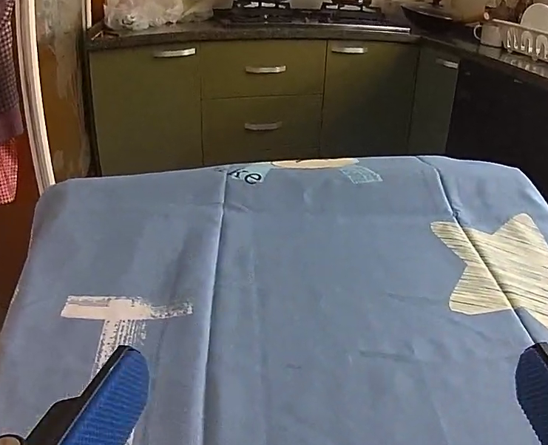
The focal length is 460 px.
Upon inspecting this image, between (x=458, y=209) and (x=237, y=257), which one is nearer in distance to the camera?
(x=237, y=257)

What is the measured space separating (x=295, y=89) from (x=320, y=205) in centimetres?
124.4

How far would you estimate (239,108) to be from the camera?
164.3cm

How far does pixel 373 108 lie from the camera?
1.752m

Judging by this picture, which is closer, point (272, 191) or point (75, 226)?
point (75, 226)

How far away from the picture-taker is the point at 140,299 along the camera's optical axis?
1.240 feet

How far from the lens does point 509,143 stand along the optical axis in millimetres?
1249

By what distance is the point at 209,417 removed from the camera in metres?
0.276

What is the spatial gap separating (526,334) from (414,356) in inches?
4.25

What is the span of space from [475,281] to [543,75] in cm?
102.0

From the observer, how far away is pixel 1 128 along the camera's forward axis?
91.7cm

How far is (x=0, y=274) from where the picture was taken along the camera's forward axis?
116.4 centimetres

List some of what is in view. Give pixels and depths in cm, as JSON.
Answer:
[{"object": "cloth-covered worktop", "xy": [331, 273], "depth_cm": 41.4}]

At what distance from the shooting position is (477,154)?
4.636ft

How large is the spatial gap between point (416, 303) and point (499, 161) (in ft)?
3.711

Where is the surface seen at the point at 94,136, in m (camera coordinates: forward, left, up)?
(1.575, 0.670, 0.315)

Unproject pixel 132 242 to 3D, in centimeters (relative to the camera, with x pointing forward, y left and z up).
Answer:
(44.5, 14.4, -1.9)
